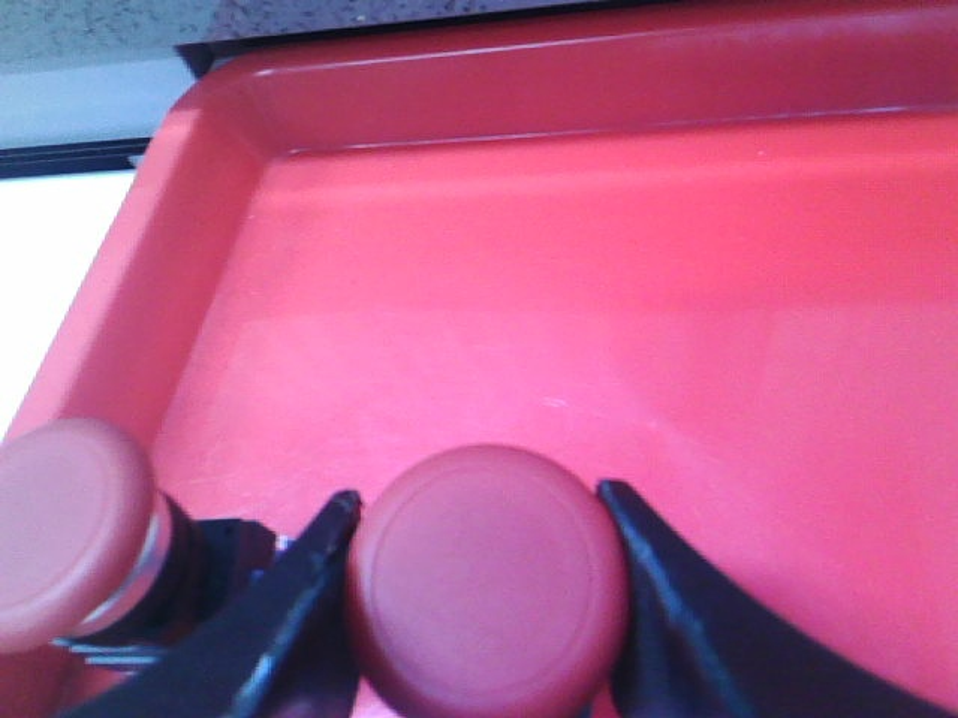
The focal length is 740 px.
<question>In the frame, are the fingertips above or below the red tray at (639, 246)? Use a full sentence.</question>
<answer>In the frame, the fingertips are below the red tray at (639, 246).</answer>
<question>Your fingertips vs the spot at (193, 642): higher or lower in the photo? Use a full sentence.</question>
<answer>The fingertips are higher in the photo.</answer>
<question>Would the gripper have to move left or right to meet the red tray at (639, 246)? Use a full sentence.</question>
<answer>From the hand's current position, the red tray at (639, 246) is to the right.</answer>
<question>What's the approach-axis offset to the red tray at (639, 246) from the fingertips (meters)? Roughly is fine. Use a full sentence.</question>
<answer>Counting only the direction the gripper points, the red tray at (639, 246) is ahead of the jaw tips by 0.12 m.</answer>
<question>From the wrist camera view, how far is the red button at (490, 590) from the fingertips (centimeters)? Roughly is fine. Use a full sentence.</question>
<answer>The red button at (490, 590) lies roughly 3 cm from the fingertips.</answer>
